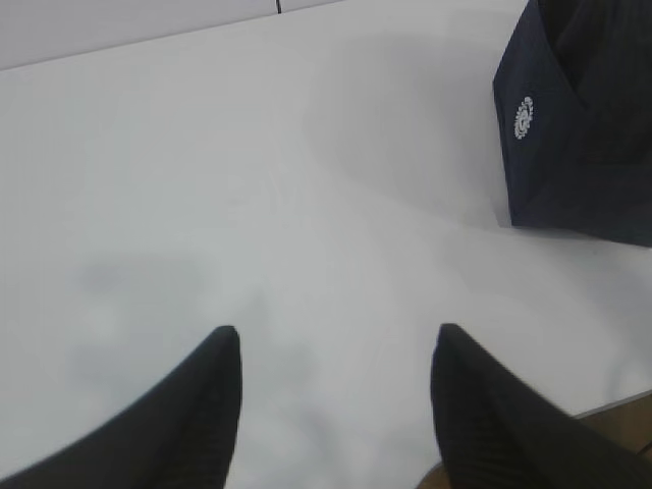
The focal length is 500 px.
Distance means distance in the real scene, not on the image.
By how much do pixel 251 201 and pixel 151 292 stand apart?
12.7cm

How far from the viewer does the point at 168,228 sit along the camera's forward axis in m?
0.483

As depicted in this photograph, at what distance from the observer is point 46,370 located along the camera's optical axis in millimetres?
406

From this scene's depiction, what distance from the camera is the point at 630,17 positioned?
0.304 m

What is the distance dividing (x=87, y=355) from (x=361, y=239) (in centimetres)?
24.9

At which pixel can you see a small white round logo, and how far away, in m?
(524, 117), 0.432 m

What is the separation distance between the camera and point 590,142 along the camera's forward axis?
34.9cm

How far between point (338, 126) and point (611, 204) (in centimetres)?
27.8

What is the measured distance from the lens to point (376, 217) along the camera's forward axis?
1.550 feet

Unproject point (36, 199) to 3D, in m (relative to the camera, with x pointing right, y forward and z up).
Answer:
(-0.297, 0.519, 0.029)

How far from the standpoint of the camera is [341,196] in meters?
0.492

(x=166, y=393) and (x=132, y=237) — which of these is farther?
(x=132, y=237)

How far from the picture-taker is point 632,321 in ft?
1.291

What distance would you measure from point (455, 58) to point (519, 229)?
25.7cm

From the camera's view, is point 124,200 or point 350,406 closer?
point 350,406

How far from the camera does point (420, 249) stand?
17.63 inches

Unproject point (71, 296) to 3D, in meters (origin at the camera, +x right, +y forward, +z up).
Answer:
(-0.223, 0.446, -0.061)

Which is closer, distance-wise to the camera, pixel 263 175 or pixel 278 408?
pixel 278 408
